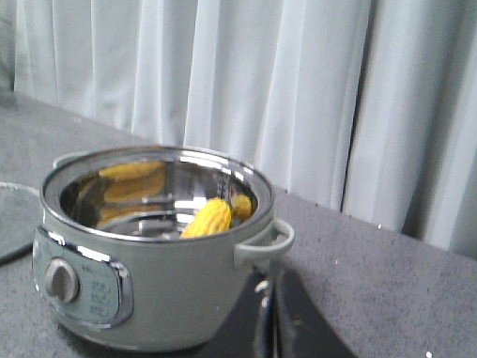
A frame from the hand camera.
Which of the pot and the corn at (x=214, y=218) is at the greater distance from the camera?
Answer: corn
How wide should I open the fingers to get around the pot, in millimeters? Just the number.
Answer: 221
